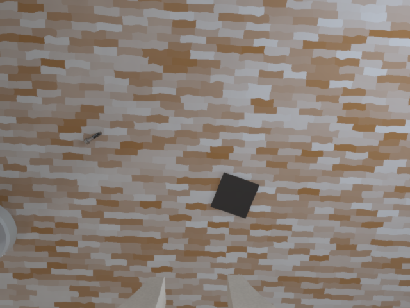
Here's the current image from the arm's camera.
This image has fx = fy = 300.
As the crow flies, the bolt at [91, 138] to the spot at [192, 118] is 13.8 cm.
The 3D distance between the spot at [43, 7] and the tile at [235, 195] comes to 34.8 cm.
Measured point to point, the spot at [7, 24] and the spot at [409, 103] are 53.5 cm apart.
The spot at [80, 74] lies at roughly 38.7 cm from the camera.
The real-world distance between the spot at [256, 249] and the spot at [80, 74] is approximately 34.8 cm.
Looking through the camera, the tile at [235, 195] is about 42.2 cm away.
